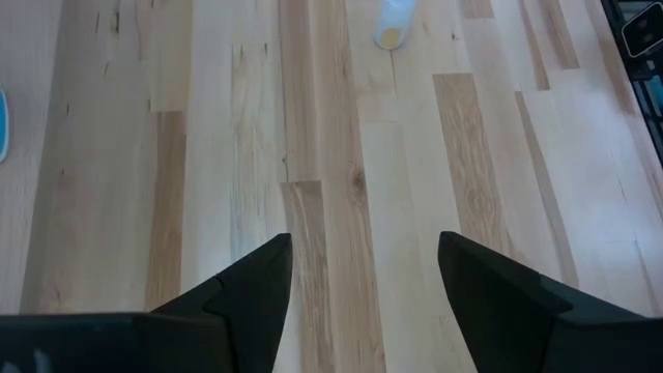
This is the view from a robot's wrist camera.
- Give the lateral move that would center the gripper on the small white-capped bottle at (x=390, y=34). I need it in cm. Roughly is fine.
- 5 cm right
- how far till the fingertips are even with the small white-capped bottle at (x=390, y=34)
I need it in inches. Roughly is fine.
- 11 in
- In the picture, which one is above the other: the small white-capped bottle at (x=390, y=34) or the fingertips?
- the small white-capped bottle at (x=390, y=34)
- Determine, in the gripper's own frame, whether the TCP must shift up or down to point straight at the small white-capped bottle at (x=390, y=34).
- up
